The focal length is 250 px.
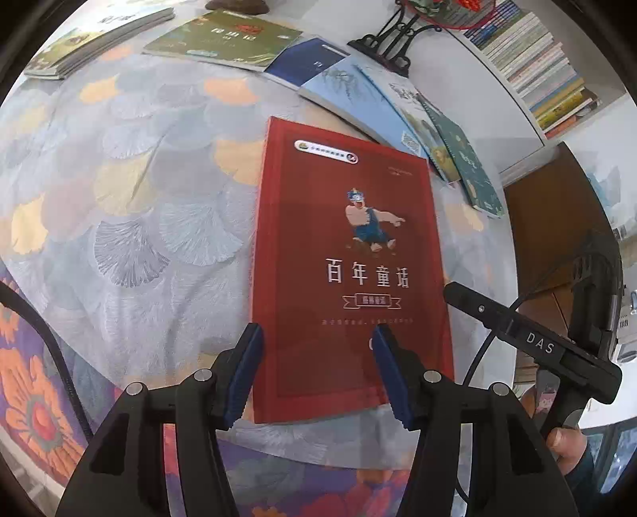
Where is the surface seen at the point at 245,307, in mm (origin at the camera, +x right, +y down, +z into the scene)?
(-39, 24, 132)

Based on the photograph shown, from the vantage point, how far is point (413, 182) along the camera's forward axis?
21.5 cm

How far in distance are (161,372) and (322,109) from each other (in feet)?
0.84

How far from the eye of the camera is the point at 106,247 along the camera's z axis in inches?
4.02

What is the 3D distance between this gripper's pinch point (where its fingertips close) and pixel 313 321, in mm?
10

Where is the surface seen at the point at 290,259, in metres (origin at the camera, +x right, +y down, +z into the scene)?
(-0.015, -0.003, 0.147)

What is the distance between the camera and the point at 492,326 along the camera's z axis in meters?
0.14

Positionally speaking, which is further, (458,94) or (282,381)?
(458,94)

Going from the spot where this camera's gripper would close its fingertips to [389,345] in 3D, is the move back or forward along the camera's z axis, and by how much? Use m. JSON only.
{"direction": "back", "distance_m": 0.038}

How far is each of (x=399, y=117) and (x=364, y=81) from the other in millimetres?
71

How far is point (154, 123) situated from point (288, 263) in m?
0.15

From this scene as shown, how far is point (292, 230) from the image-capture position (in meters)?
0.15

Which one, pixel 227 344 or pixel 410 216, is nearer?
pixel 227 344

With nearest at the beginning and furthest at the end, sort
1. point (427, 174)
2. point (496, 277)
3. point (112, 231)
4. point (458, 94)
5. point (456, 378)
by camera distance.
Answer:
point (112, 231) → point (456, 378) → point (427, 174) → point (496, 277) → point (458, 94)

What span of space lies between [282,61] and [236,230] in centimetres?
23.2

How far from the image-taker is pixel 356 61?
0.28 meters

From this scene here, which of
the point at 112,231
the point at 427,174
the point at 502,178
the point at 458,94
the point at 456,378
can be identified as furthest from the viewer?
the point at 502,178

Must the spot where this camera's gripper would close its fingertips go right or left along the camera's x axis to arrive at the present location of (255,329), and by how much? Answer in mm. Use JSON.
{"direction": "left", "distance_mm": 27}

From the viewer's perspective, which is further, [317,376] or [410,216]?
[410,216]

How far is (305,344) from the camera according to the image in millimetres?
134

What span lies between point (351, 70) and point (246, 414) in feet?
1.25

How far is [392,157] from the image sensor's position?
0.701ft

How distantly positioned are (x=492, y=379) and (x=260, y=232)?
31.4cm

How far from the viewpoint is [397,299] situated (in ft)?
0.56

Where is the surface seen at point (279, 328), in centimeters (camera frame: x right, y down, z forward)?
(-2.0, 3.5, 13.1)

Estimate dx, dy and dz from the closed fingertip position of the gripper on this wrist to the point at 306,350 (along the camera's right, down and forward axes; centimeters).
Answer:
(-0.5, 1.4, 0.3)

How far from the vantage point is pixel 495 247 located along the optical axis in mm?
303
